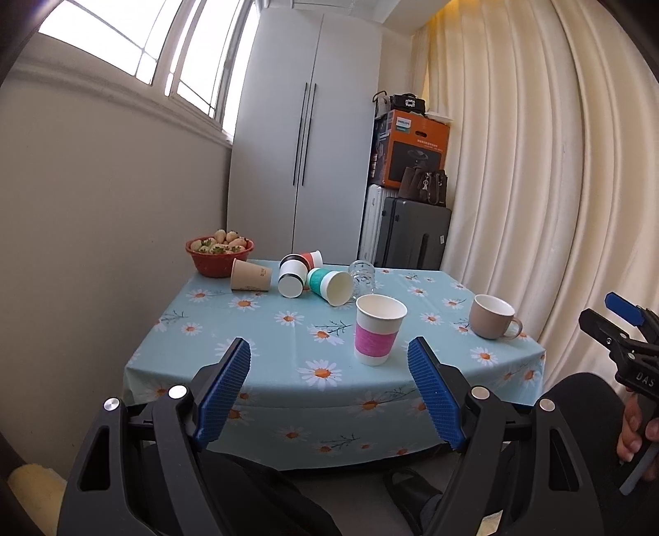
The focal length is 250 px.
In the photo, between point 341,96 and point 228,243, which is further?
point 341,96

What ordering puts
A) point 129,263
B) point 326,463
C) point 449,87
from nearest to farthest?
point 326,463 → point 129,263 → point 449,87

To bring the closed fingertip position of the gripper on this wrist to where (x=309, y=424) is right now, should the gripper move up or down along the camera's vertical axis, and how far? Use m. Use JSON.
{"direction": "down", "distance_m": 0.188}

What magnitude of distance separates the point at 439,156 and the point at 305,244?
1187mm

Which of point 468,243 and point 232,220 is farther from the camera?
point 232,220

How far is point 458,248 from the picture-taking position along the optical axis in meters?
1.407

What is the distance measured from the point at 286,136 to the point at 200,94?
738 mm

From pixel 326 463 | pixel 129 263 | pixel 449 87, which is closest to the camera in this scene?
pixel 326 463

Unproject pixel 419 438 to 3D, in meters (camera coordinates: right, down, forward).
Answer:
(0.177, 0.325, 0.410)

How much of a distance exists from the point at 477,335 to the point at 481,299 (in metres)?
0.082

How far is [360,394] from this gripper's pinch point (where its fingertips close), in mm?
239

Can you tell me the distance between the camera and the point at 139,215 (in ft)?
2.138

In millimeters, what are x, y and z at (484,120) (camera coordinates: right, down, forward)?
(907, -916, 1088)

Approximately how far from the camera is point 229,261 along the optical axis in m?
0.570

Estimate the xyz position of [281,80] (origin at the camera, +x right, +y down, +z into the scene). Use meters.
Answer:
(-0.361, -1.419, 1.423)

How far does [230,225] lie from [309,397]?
5.639 ft

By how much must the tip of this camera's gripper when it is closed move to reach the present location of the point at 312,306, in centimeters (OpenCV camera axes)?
(-3.7, 3.0, 39.8)

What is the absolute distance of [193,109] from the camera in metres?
0.852

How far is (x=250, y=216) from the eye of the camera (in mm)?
1777

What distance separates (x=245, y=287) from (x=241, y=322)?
12.3 centimetres

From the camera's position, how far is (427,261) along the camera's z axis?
60.26 inches

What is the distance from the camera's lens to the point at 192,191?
1104 mm

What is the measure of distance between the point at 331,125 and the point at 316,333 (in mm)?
1670

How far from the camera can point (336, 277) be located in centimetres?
52.1

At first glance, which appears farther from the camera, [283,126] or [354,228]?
[354,228]

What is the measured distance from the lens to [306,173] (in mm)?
1725

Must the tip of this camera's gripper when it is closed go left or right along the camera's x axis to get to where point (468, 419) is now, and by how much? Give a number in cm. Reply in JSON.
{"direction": "right", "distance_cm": 4.5}
